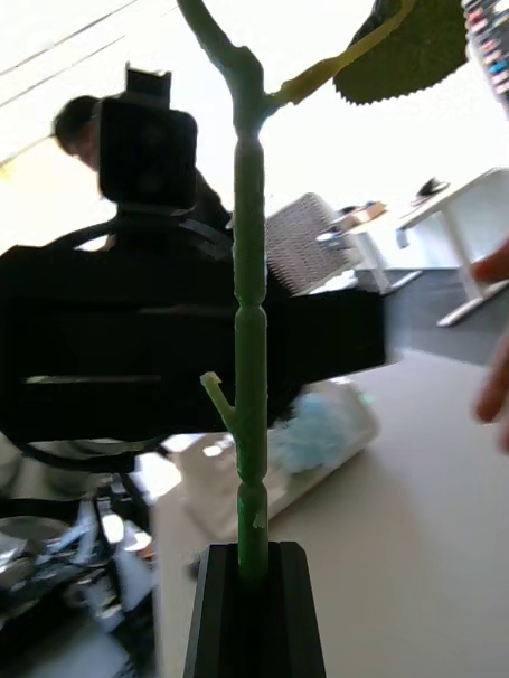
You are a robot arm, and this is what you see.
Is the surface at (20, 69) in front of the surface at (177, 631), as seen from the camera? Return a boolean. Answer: false
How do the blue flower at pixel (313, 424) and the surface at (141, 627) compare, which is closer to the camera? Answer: the blue flower at pixel (313, 424)
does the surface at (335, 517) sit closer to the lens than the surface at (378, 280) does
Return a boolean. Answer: true
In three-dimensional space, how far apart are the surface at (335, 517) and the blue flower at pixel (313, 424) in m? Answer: 0.15 m
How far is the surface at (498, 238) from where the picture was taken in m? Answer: 2.77 m
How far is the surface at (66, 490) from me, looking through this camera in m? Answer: 0.49 m
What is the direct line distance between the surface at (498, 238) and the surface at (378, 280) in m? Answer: 1.48 m
